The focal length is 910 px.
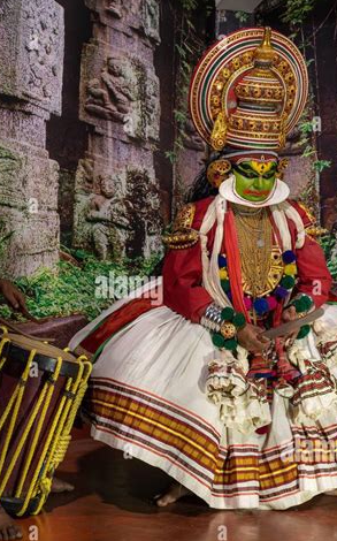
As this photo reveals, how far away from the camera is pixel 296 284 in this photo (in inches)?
179

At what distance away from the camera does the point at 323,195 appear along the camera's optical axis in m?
7.92

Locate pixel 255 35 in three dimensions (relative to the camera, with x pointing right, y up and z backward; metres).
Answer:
(0.42, 1.13, -4.45)

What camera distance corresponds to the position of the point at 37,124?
590cm

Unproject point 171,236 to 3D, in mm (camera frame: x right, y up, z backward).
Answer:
(16, 161, -4351)

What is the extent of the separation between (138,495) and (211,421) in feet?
2.28

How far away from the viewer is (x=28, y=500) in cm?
379

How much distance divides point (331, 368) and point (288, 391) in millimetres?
288

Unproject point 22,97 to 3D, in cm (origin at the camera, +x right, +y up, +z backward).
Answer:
(-92, 109, -575)

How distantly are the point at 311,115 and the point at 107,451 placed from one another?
383 cm

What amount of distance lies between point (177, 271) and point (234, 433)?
80cm

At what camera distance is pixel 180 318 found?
4278mm

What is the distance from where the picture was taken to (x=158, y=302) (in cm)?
444

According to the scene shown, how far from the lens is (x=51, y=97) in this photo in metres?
6.06

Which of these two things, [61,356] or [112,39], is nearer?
[61,356]

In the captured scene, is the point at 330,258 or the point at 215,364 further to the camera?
the point at 330,258

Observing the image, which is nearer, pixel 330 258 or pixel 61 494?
pixel 61 494

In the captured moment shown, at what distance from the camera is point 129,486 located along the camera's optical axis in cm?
455

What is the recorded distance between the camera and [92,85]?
6509 mm

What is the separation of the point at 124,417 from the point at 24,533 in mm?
669

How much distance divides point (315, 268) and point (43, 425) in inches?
63.1
